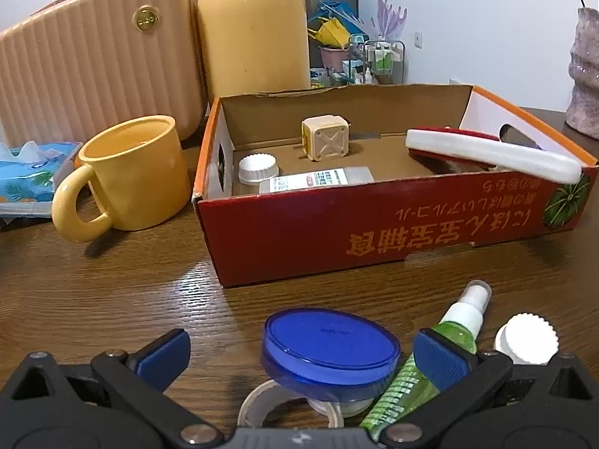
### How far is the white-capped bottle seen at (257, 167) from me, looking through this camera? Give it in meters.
around 0.329 meters

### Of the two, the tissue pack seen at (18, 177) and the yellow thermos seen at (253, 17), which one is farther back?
the yellow thermos

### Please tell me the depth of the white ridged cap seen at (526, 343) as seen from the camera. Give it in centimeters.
around 16.3 centimeters

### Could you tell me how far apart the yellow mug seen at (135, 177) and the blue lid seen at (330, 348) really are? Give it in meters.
around 0.211 meters

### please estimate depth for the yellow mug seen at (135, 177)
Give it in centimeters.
around 26.1 centimeters

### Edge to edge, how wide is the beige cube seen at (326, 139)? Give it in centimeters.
around 5.0 centimeters

